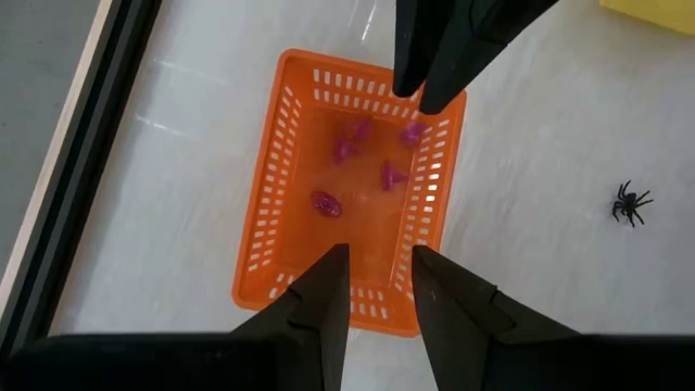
Is less or more of the tiny black leggy spider at column 628, row 202 found on the photo's left half than on its right half?
Answer: Less.
Taking rightward in the camera view as positive, is the sideways position of the tiny black leggy spider at column 628, row 202 minus that of the gripper negative or positive?
Answer: Positive.
